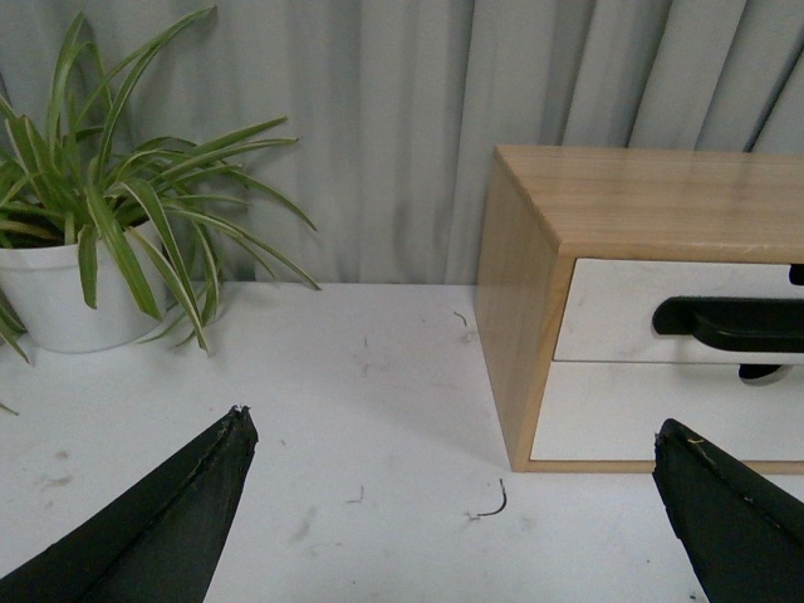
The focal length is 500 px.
> In a 1x2 grid whose cells are indexed by decreasing x, which cell contains the black bar handle, column 0 or column 1?
column 0
> If the black bar handle were slid straight up to the top edge of the photo, would it still be in the left half?
no
> Is the strip of image to the left of the drawer at (616, 295) narrower than the strip to its right?
no
